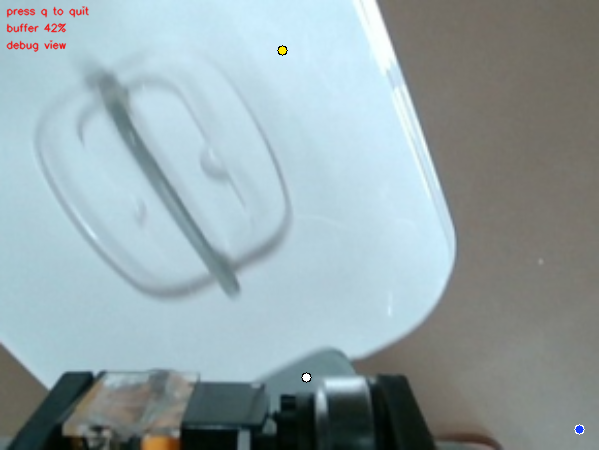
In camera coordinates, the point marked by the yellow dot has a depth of 27.8 cm.
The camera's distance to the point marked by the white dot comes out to 38.3 cm.
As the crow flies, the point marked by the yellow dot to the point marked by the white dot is 19.6 cm.
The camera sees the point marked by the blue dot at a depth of 75.3 cm.
